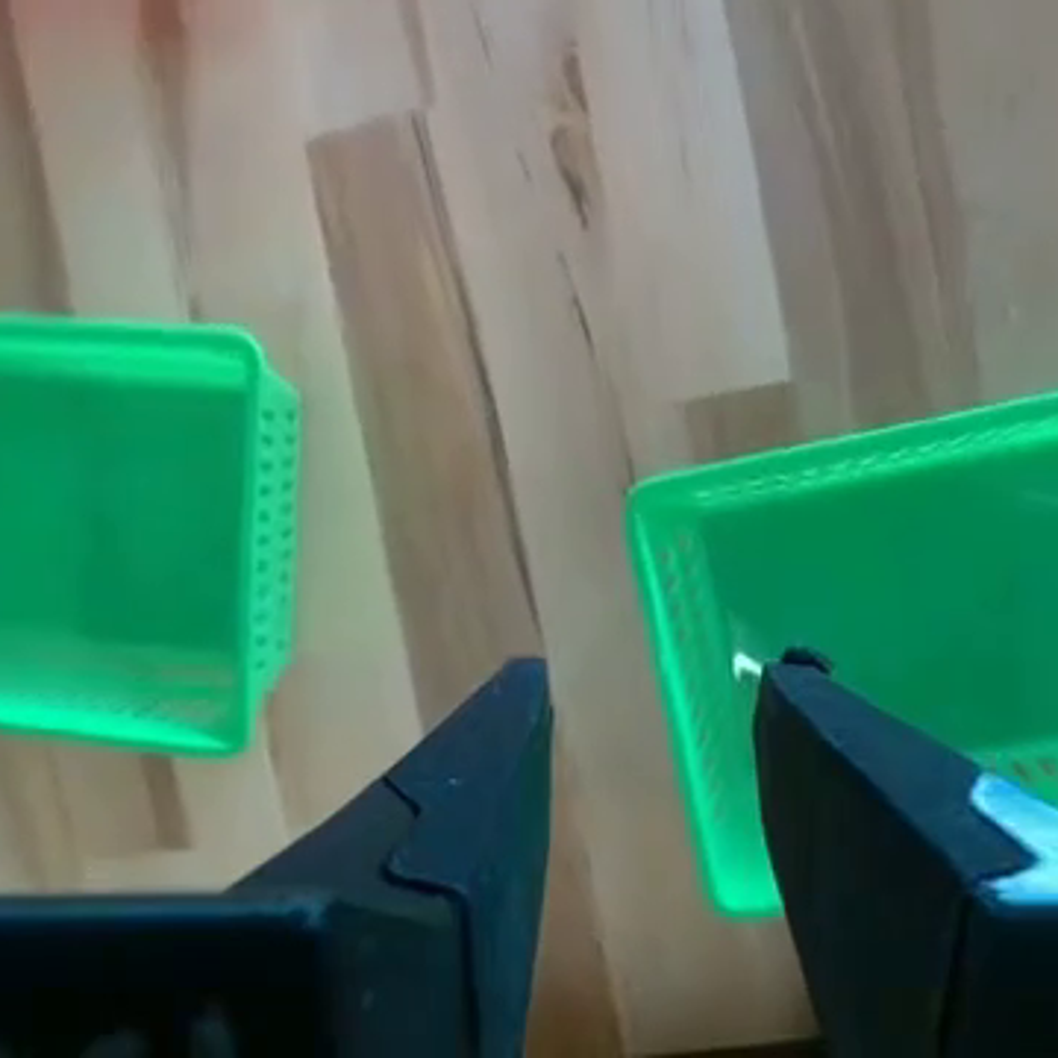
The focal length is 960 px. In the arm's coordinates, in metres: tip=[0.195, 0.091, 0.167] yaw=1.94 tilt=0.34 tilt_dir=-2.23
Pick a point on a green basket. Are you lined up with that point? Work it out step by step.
Green basket: pixel (1021, 615)
Spot straight below the gripper: (710, 554)
Offset right in the picture ~ 0.089 m
Offset up in the picture ~ -0.017 m
Picture right, in the arm's axes = (cos(yaw), sin(yaw)) = (cos(1.94), sin(1.94)) = (-0.361, 0.933)
Picture up, in the arm's axes = (-sin(yaw), cos(yaw)) = (-0.933, -0.361)
Move = offset right * picture right + offset up * picture up = 0.089 * (-0.361, 0.933) + (-0.017) * (-0.933, -0.361) = (-0.016, 0.089) m
Target = tip + move = (0.195, 0.091) + (-0.016, 0.089) = (0.179, 0.180) m
Distance to move = sqrt((-0.016)**2 + 0.089**2) = 0.090 m
Lined up (within 0.02 m)? 0.090 >= 0.02, so no
